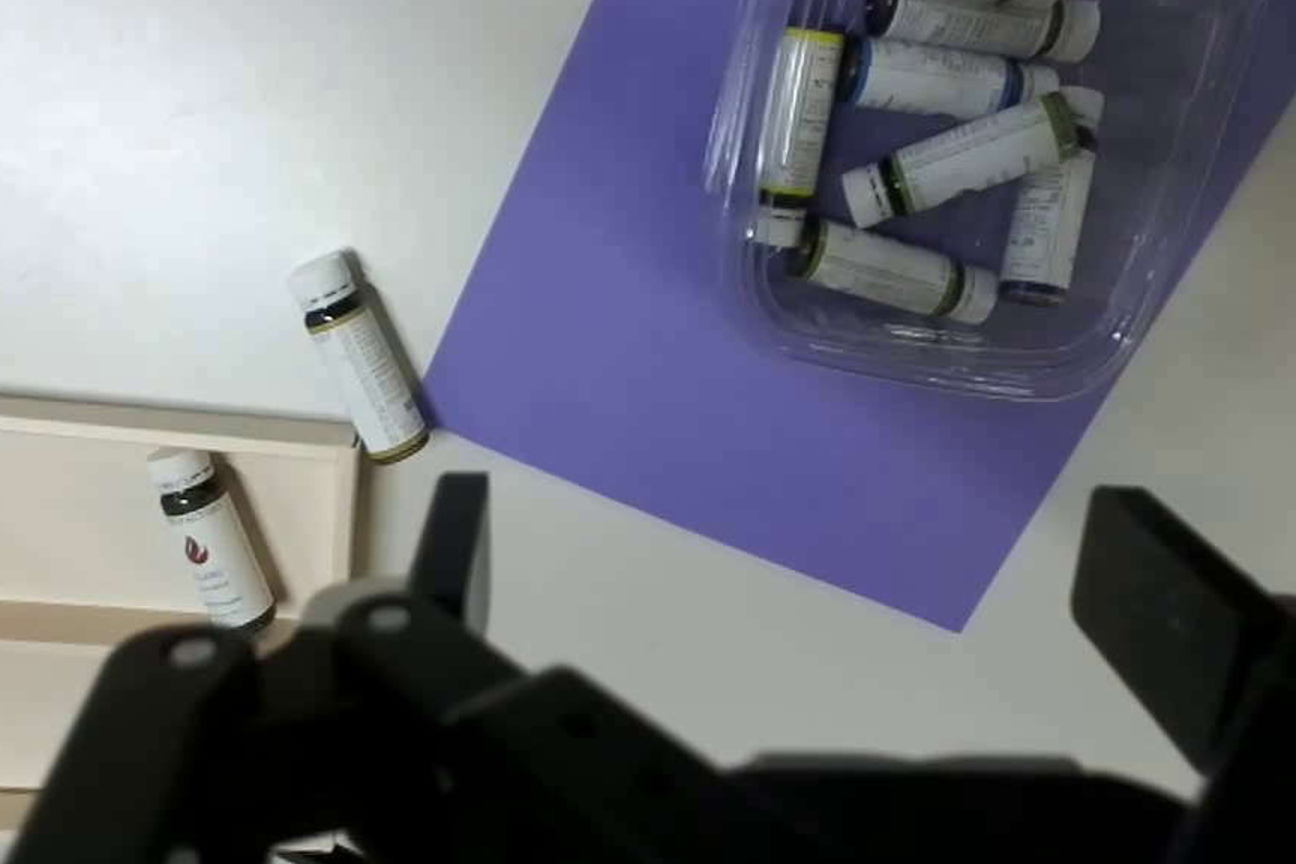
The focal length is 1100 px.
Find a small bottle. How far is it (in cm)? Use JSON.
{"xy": [201, 515], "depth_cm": 40.8}
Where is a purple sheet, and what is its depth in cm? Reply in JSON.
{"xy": [861, 477], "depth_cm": 45.7}
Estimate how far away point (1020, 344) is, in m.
0.443
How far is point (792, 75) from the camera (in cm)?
38.2
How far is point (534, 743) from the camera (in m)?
0.089
